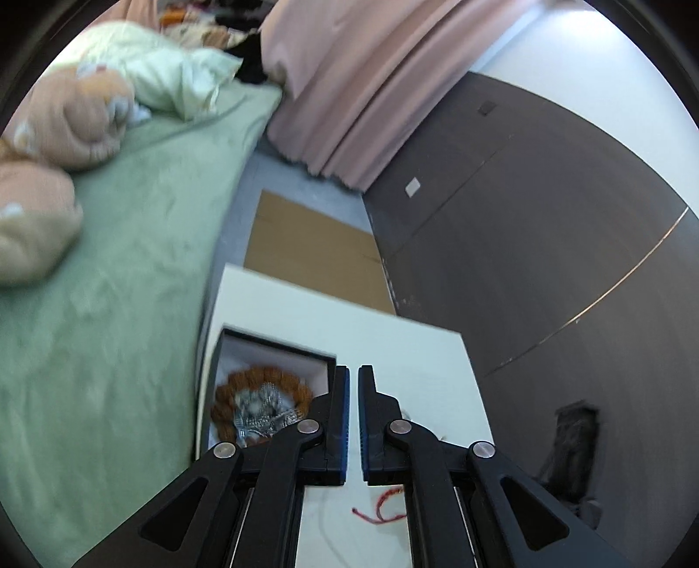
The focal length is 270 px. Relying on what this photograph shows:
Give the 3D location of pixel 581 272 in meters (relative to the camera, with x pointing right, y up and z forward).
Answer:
(0.650, 0.087, 0.551)

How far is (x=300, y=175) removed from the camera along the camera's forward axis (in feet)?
4.83

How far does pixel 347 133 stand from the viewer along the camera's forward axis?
1.30m

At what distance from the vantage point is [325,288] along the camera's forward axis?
1037 mm

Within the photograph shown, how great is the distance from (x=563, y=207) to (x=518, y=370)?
535mm

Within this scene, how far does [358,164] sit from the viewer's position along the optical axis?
1.47 metres

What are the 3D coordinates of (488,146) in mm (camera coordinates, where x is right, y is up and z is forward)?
(593, 680, 910)

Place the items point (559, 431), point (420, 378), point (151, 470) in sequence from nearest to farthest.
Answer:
1. point (151, 470)
2. point (559, 431)
3. point (420, 378)

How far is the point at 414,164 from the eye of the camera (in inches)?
52.21

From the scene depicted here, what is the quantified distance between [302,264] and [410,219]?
594mm

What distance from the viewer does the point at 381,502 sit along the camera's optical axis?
22.4cm

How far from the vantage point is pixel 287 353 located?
0.22 m

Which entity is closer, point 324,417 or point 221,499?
point 221,499

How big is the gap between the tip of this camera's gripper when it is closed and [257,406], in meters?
0.11

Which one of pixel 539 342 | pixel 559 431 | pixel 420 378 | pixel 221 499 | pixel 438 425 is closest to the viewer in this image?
pixel 221 499

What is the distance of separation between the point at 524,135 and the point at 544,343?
0.81 m

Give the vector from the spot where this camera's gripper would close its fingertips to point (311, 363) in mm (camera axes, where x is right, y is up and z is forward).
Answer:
(-35, -18, 102)

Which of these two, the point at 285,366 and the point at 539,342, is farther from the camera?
the point at 539,342

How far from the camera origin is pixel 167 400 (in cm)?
17.7

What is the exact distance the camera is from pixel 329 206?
4.729ft

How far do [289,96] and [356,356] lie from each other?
4.474ft

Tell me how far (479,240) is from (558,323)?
43.5cm

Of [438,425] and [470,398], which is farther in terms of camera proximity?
[470,398]

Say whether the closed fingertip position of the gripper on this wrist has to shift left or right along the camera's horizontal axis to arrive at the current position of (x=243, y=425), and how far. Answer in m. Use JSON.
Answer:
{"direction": "left", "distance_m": 0.082}

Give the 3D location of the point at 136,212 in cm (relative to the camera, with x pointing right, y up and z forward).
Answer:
(-27.1, 11.5, 24.5)

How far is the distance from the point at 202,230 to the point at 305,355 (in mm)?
224

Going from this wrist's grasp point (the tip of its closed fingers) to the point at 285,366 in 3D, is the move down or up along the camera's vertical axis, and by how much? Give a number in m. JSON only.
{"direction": "down", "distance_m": 0.022}
